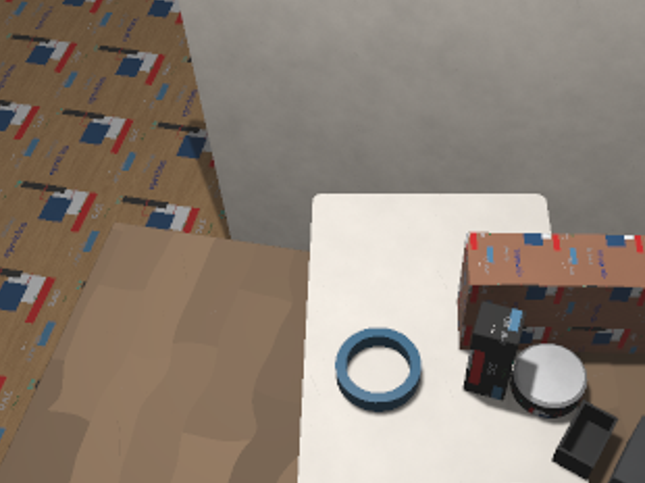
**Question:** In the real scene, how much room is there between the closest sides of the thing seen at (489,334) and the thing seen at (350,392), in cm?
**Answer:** 5.1

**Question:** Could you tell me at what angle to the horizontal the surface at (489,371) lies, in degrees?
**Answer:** 90

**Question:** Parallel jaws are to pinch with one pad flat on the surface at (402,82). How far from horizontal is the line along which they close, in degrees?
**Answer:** 0

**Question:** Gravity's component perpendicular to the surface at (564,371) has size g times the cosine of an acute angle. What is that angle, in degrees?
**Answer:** 0

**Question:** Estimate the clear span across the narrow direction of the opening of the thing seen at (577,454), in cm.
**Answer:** 3.7

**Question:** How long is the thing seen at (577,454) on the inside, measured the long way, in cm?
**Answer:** 6.3

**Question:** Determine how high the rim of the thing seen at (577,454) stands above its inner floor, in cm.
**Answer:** 3.2

